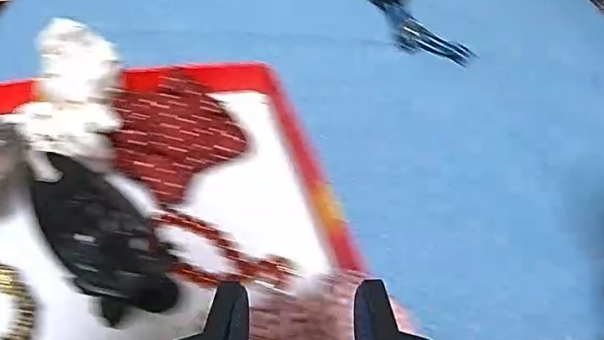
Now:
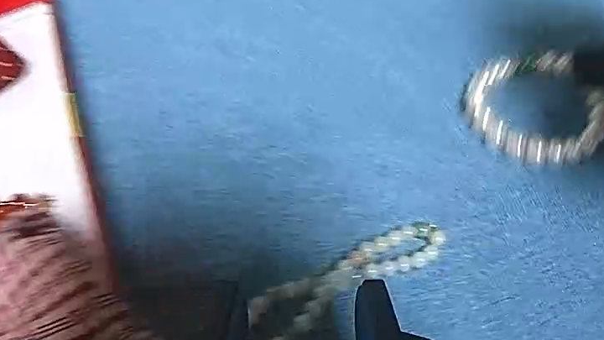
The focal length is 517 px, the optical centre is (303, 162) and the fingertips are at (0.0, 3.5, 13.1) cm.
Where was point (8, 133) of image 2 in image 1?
[247, 201]
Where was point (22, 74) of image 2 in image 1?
[250, 151]
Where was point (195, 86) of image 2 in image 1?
[401, 199]
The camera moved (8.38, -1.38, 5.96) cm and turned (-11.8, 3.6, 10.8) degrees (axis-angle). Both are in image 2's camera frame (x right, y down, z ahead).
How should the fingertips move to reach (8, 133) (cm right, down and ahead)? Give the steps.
In image 1: (247, 201)
Lens distortion: too large to triangulate
Depth ≈ 20.2 cm
Right of the camera ≈ -13.0 cm
Down from the camera ≈ -1.3 cm
From the fingertips = (right, down, depth) - fingertips = (-13.0, -1.3, 20.2) - (0.0, 3.5, 13.1) = (-13.0, -4.8, 7.1) cm
Is that point where the fingertips would close? no
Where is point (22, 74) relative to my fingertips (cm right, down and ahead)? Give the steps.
In image 1: (250, 151)
Lens distortion: too large to triangulate
Depth ≈ 22.5 cm
Right of the camera ≈ -13.8 cm
Down from the camera ≈ -4.4 cm
From the fingertips = (right, down, depth) - fingertips = (-13.8, -4.4, 22.5) - (0.0, 3.5, 13.1) = (-13.8, -7.9, 9.4) cm
Is that point where the fingertips would close? no
